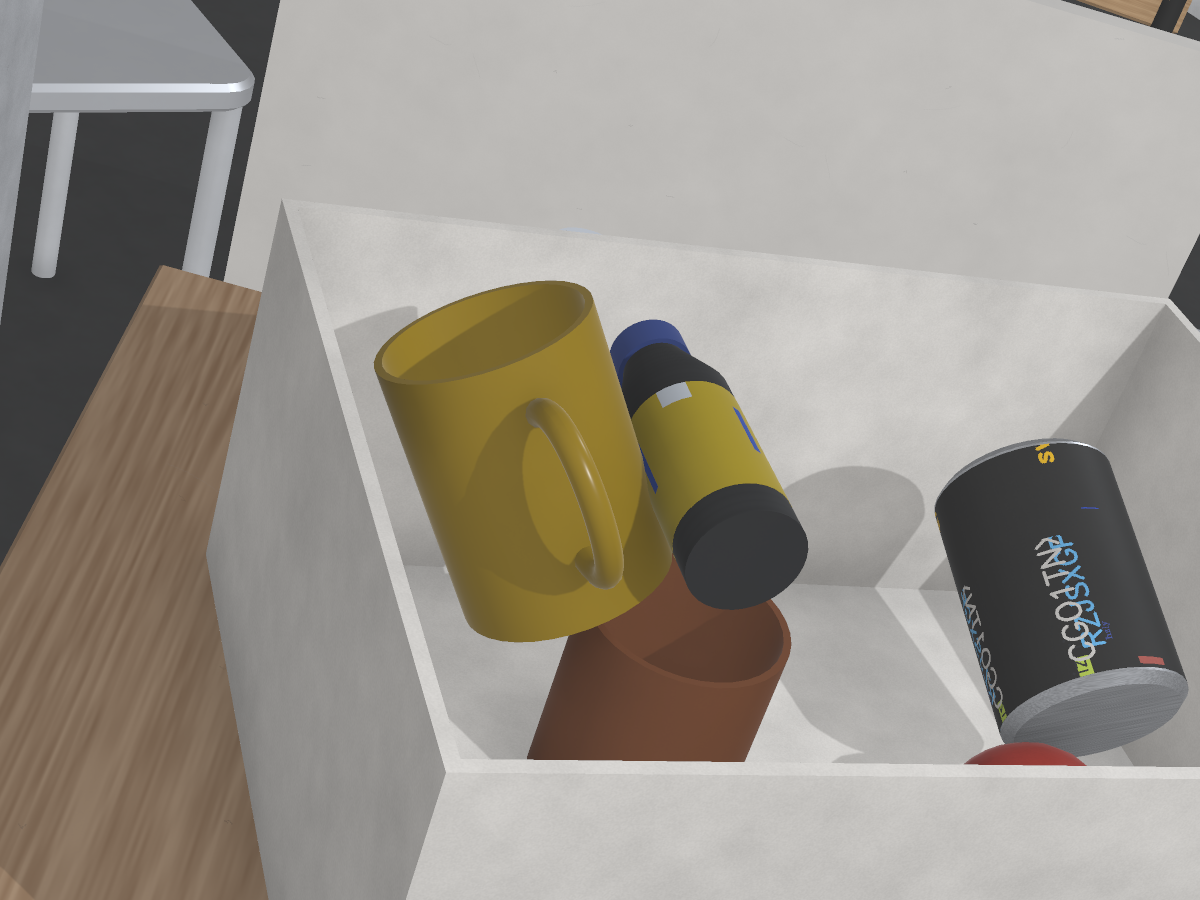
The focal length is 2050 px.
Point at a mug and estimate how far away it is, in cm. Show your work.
Pixel: (521, 458)
Edge pixels: (471, 295), (582, 630)
Size in pixels = √((582 − 471)² + (630 − 295)²) = 353 px
Actual size ≈ 13.1 cm
Depth = focal length × actual size / size in pixels = 2050 × 13.1 / 353 = 76.1 cm
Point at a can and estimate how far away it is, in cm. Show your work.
Pixel: (1059, 598)
Edge pixels: (1006, 446), (1107, 749)
Size in pixels = √((1107 − 1006)² + (749 − 446)²) = 319 px
Actual size ≈ 12.7 cm
Depth = focal length × actual size / size in pixels = 2050 × 12.7 / 319 = 81.6 cm
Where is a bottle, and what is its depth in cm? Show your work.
Pixel: (706, 473)
Edge pixels: (648, 488), (754, 435)
Size in pixels = √((754 − 648)² + (488 − 435)²) = 119 px
Actual size ≈ 4.3 cm
Depth = focal length × actual size / size in pixels = 2050 × 4.3 / 119 = 74.1 cm
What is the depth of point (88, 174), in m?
2.69
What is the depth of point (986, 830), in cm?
61.0
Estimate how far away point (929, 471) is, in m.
0.93
